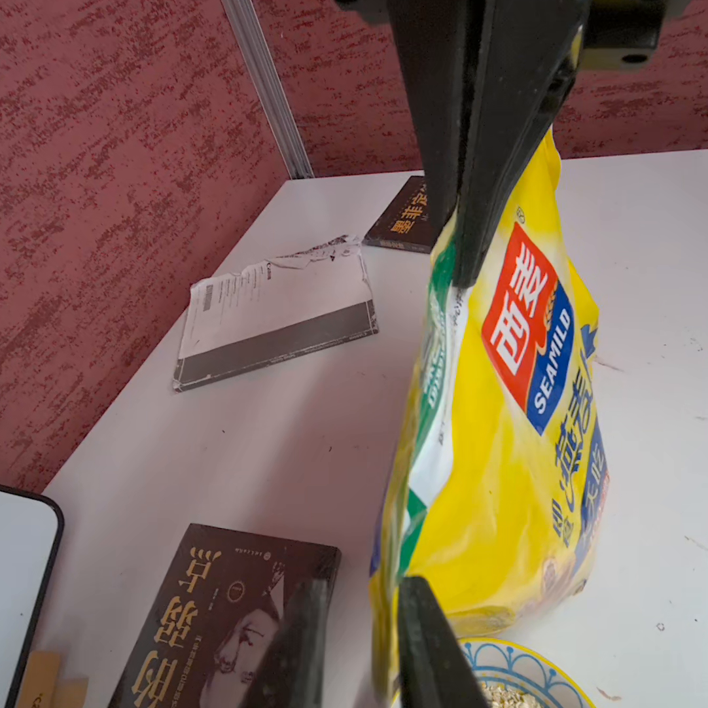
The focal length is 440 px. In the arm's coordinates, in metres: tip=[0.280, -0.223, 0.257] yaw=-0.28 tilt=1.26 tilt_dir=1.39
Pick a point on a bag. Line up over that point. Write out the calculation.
Bag: pixel (491, 511)
Spot straight below the gripper: (382, 619)
Error right in the picture: about 0.030 m
Error up in the picture: about 0.041 m
Picture right, in the arm's axes = (cos(yaw), sin(yaw)) = (cos(-0.28), sin(-0.28)) = (0.961, -0.276)
Picture up, in the arm's axes = (-sin(yaw), cos(yaw)) = (0.276, 0.961)
Move = error right * picture right + error up * picture up = 0.030 * (0.961, -0.276) + 0.041 * (0.276, 0.961) = (0.040, 0.031) m
Goal = tip + move = (0.280, -0.223) + (0.040, 0.031) = (0.320, -0.192) m
Distance to move = sqrt(0.040^2 + 0.031^2) = 0.051 m
Lined up to begin with (within 0.02 m)? 0.051 >= 0.02, so no
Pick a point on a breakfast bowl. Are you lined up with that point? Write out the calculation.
Breakfast bowl: pixel (513, 667)
Spot straight below the gripper: (382, 619)
Error right in the picture: about 0.026 m
Error up in the picture: about 0.023 m (measured in the arm's xy plane; from this camera angle, the point appears below the landing spot)
Picture right, in the arm's axes = (cos(yaw), sin(yaw)) = (cos(-0.28), sin(-0.28)) = (0.961, -0.276)
Picture up, in the arm's axes = (-sin(yaw), cos(yaw)) = (0.276, 0.961)
Move = error right * picture right + error up * picture up = 0.026 * (0.961, -0.276) + 0.023 * (0.276, 0.961) = (0.031, 0.015) m
Goal = tip + move = (0.280, -0.223) + (0.031, 0.015) = (0.311, -0.208) m
Distance to move = sqrt(0.031^2 + 0.015^2) = 0.034 m
Lined up (within 0.02 m)? 0.034 >= 0.02, so no
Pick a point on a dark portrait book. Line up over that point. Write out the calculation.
Dark portrait book: pixel (233, 574)
Spot straight below the gripper: (382, 619)
Error right in the picture: about -0.180 m
Error up in the picture: about 0.096 m
Picture right, in the arm's axes = (cos(yaw), sin(yaw)) = (cos(-0.28), sin(-0.28)) = (0.961, -0.276)
Picture up, in the arm's axes = (-sin(yaw), cos(yaw)) = (0.276, 0.961)
Move = error right * picture right + error up * picture up = -0.180 * (0.961, -0.276) + 0.096 * (0.276, 0.961) = (-0.146, 0.142) m
Goal = tip + move = (0.280, -0.223) + (-0.146, 0.142) = (0.134, -0.081) m
Distance to move = sqrt((-0.146)^2 + 0.142^2) = 0.204 m
Lined up to begin with (within 0.02 m)? 0.204 >= 0.02, so no
